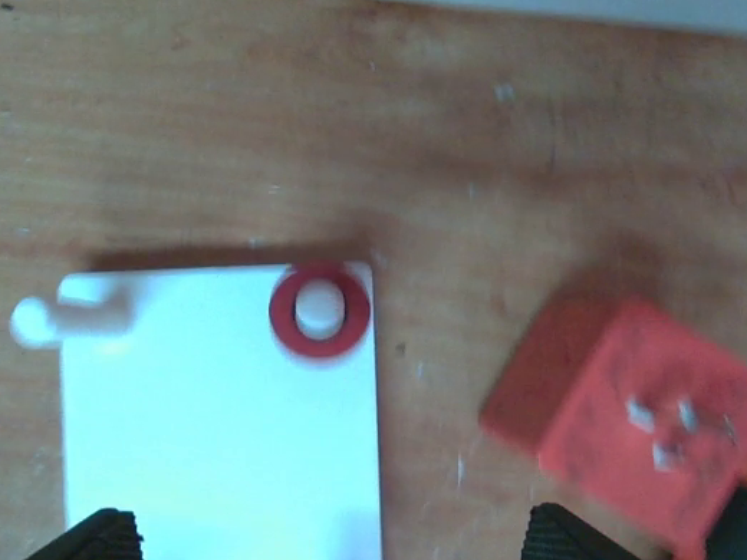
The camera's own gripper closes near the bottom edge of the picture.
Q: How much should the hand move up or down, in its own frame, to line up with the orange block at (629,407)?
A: 2.1 cm down.
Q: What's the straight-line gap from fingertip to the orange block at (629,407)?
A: 11.6 cm.
